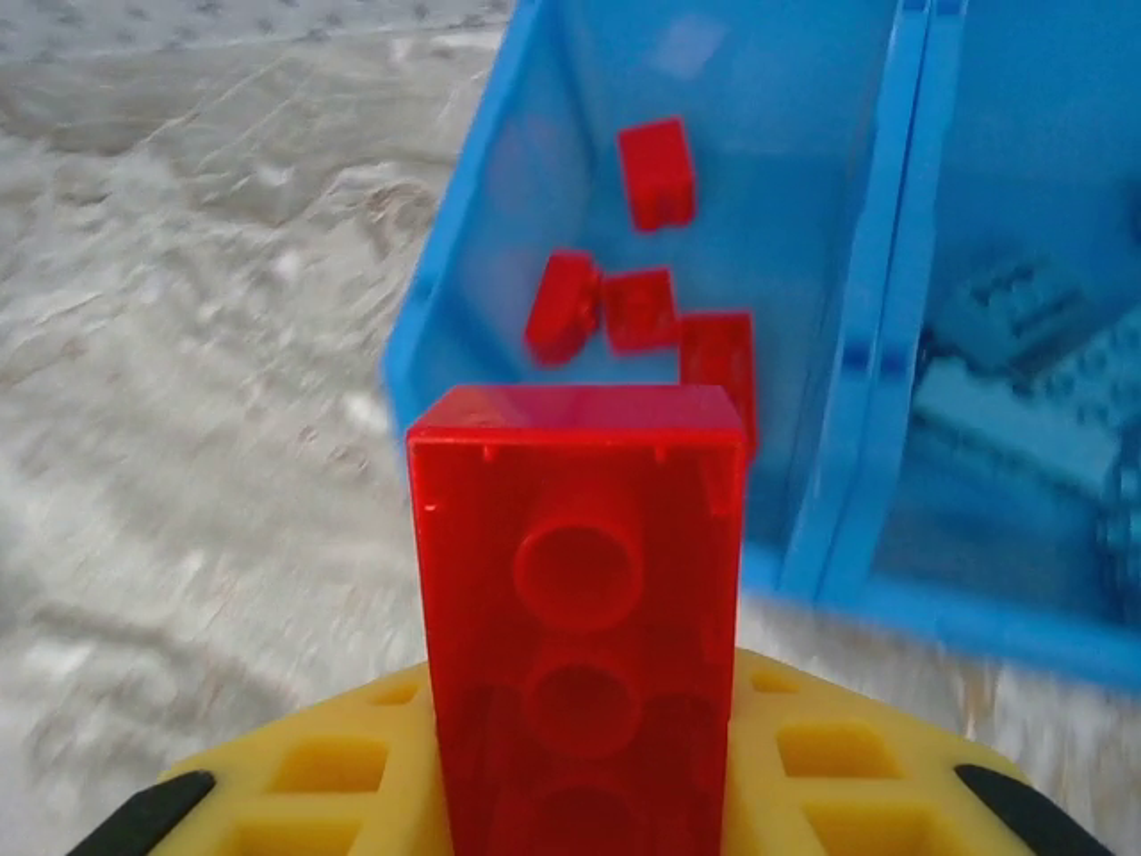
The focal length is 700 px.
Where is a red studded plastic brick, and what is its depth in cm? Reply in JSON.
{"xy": [576, 507], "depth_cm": 5.7}
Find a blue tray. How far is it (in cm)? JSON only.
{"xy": [794, 93], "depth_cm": 31.2}
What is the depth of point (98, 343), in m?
0.406
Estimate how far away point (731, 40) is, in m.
0.296
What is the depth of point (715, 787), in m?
0.065
